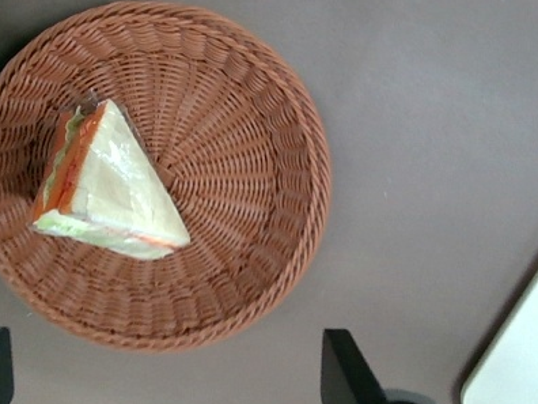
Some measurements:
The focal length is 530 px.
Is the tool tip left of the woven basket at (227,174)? yes
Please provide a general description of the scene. A brown woven basket containing a wrapped sandwich is seen from above on a grey surface. Dark gripper fingers are visible along the lower edge of the image. Part of a white object appears in the lower right corner.
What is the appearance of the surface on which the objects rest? The objects rest on a plain, smooth grey surface.
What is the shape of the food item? A triangular wedge
